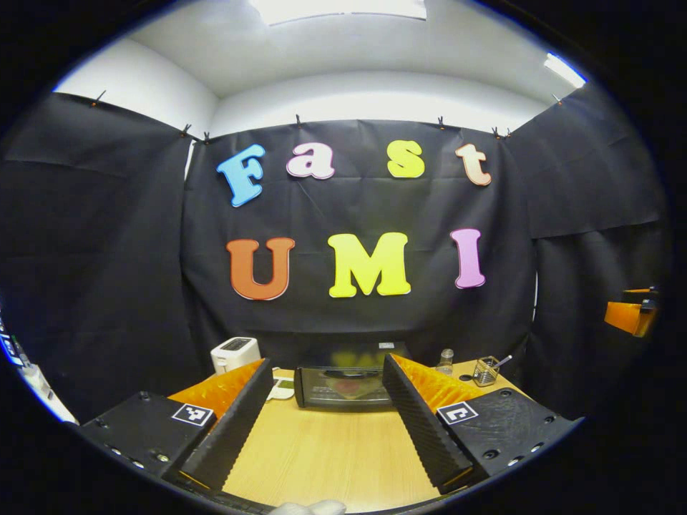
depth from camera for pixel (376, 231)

91.8 centimeters

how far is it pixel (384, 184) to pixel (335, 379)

85.7 centimeters

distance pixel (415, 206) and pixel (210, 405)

98.7 centimeters

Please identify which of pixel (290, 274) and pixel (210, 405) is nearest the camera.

Pixel (210, 405)

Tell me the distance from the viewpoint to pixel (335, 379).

51.9 centimeters

